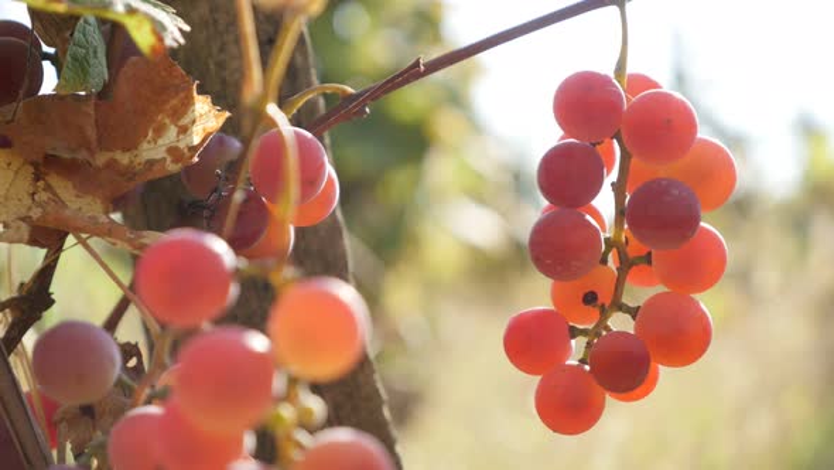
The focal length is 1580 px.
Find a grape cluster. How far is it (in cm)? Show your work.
Position in the image: (622, 249)
Edge pixels: (583, 431), (650, 79)
Apparent span = sqrt((650 - 583)**2 + (431 - 79)**2) = 358 px
True span ~ 8.7 cm
Distance from the camera = focal length * true span / apparent span = 1580 * 8.7 / 358 = 38.4 cm
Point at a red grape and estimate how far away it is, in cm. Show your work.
Position in the image: (225, 378)
Edge pixels: (207, 429), (245, 329)
Apparent span = sqrt((245 - 207)**2 + (429 - 329)**2) = 107 px
True span ~ 1.7 cm
Distance from the camera = focal length * true span / apparent span = 1580 * 1.7 / 107 = 25.1 cm
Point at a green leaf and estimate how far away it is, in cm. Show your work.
Position in the image: (85, 60)
Edge pixels: (77, 92), (94, 17)
Apparent span = sqrt((94 - 77)**2 + (92 - 17)**2) = 77 px
True span ~ 1.9 cm
Distance from the camera = focal length * true span / apparent span = 1580 * 1.9 / 77 = 39.0 cm
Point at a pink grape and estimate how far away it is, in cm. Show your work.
Position in the image: (320, 329)
Edge pixels: (311, 380), (327, 278)
Apparent span = sqrt((327 - 311)**2 + (380 - 278)**2) = 103 px
True span ~ 1.6 cm
Distance from the camera = focal length * true span / apparent span = 1580 * 1.6 / 103 = 24.5 cm
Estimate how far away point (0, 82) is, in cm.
38.9
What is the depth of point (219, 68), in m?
0.482
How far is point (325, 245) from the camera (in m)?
0.513
